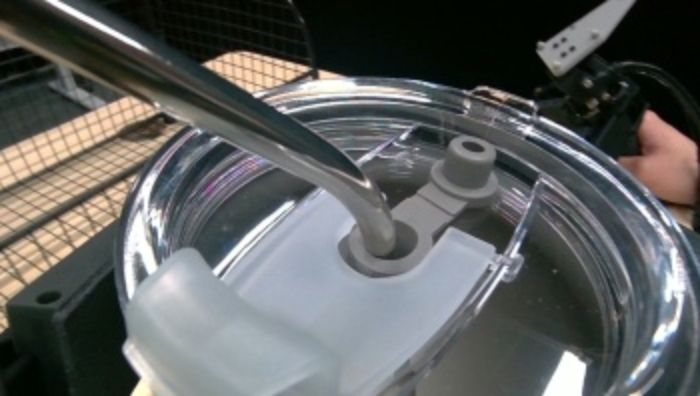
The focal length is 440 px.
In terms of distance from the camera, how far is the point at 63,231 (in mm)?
344

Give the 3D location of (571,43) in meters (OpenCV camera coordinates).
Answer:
(0.175, -0.123, 0.345)

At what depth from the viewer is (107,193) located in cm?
38.3

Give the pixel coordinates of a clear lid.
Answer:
(563,261)

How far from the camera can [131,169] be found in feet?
1.33

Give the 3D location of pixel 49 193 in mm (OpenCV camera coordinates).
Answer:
(-269, -4, 383)

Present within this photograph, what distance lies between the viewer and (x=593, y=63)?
1.116ft

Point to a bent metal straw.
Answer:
(173,71)

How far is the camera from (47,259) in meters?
0.32

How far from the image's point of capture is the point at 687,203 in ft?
1.25

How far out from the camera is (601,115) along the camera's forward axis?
355 millimetres

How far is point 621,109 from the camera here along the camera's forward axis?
343mm
